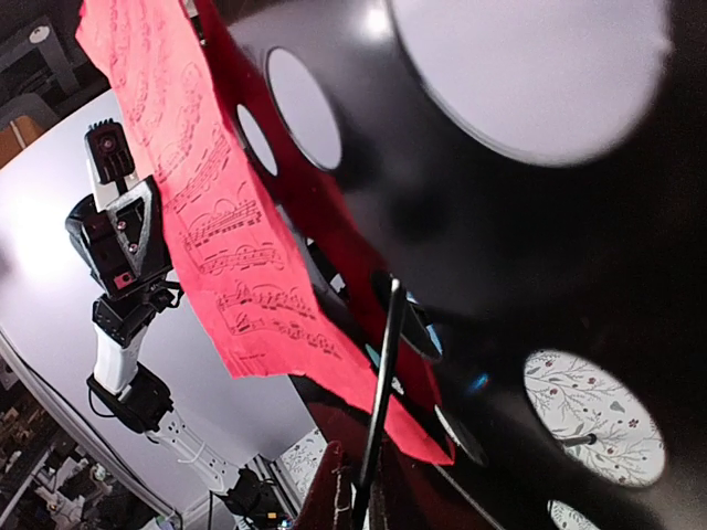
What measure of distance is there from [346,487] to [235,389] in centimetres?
85.6

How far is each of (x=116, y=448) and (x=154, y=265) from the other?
75.3cm

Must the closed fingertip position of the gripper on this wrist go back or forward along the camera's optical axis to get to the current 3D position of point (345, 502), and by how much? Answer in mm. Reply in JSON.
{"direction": "back", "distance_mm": 22}

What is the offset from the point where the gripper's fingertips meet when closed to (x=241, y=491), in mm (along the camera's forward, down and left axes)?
(511, 383, 218)

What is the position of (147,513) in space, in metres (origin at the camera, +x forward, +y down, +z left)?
(0.766, 0.690, 0.571)

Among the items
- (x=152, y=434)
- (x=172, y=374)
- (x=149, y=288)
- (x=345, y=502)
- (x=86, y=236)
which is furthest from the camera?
(x=172, y=374)

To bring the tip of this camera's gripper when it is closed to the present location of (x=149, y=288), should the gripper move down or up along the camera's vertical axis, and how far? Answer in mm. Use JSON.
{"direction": "up", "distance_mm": 28}

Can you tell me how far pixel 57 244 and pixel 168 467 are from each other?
586 mm

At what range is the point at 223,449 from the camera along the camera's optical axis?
82.9cm

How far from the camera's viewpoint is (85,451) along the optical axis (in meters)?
0.644

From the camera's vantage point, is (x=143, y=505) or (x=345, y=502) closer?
(x=345, y=502)

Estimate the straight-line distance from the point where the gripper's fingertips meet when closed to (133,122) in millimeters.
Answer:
241

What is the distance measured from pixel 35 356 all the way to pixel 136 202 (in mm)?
707

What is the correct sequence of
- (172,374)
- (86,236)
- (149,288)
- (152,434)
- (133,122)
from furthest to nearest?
(172,374), (152,434), (149,288), (86,236), (133,122)

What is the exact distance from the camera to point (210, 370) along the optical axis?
811 millimetres

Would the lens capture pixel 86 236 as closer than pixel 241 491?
Yes

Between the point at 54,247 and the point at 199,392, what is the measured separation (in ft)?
1.533

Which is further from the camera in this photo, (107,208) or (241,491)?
(241,491)

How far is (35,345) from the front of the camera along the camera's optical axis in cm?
60.7

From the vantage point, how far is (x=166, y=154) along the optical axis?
0.191 meters

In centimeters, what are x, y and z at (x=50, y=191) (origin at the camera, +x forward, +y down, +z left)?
(60.9, -15.2, 64.8)

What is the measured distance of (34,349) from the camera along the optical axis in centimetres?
60.6

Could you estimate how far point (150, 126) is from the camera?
0.195m

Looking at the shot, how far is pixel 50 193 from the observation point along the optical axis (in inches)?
24.01

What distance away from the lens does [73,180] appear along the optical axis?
63.3 cm

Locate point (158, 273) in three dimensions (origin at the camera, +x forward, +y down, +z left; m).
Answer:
(0.269, 0.008, 0.155)

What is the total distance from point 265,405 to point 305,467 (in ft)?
0.636
